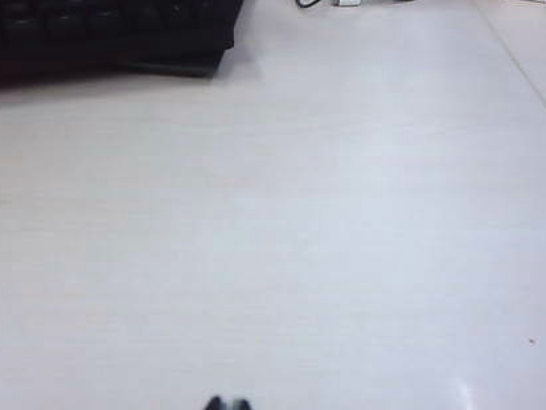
Between pixel (451, 111) and pixel (468, 287), the nearer to the camera turns out to be pixel (468, 287).
Looking at pixel (216, 193) and pixel (115, 286), the one further back is pixel (216, 193).
The photo places pixel (214, 258) at a depth of 11.2 in.
Comparing how far pixel (463, 111) and pixel (398, 229) are from the camera, the farther is pixel (463, 111).
The distance from pixel (115, 286) to pixel (451, 111) is 9.9 in.
